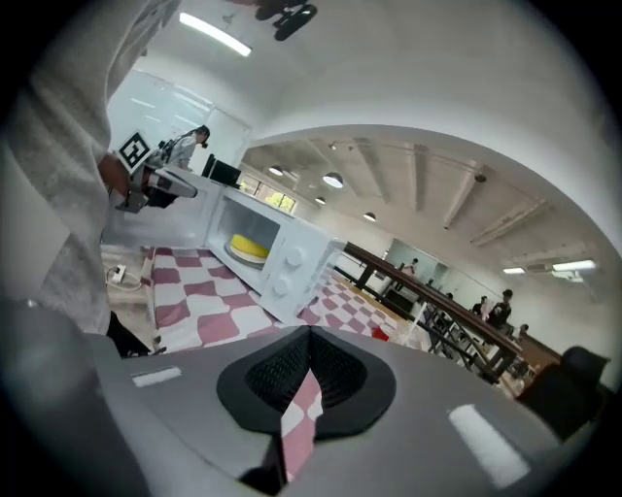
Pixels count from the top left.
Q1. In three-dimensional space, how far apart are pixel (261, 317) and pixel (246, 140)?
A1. about 3.560 metres

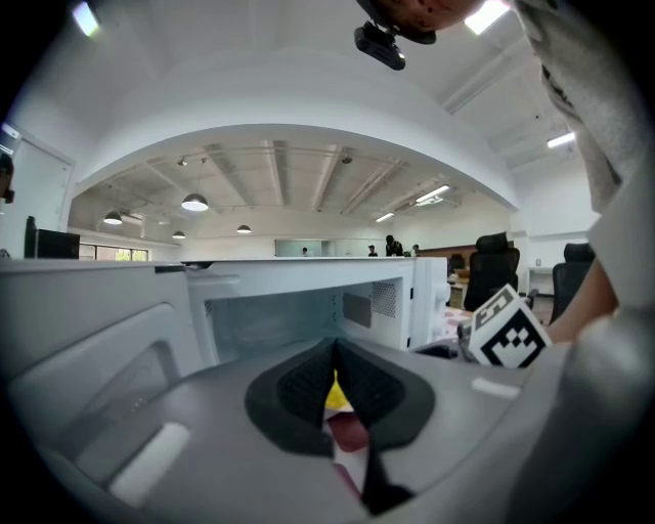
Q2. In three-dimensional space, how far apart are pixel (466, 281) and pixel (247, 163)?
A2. about 4.374 metres

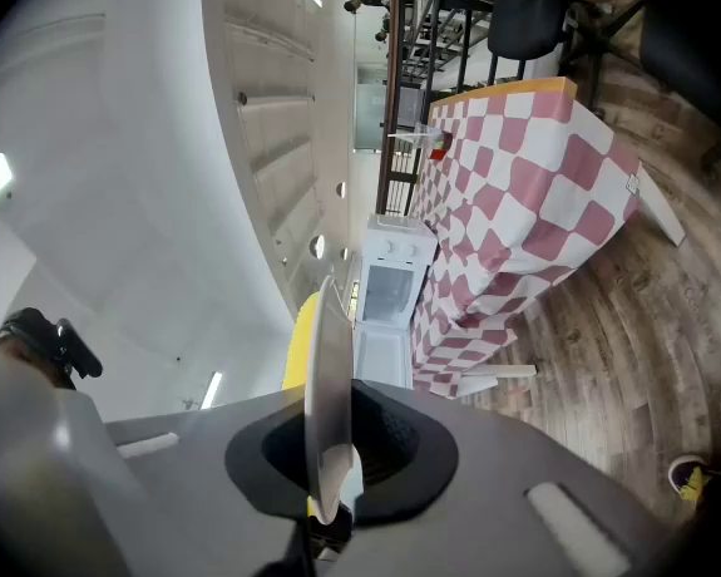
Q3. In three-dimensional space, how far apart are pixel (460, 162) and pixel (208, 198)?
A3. about 1.970 metres

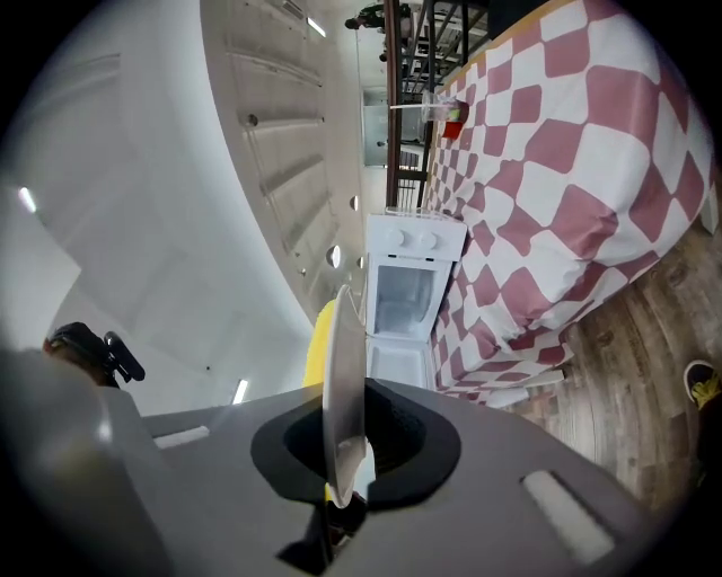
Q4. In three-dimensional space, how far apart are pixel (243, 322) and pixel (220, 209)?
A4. about 2.424 metres

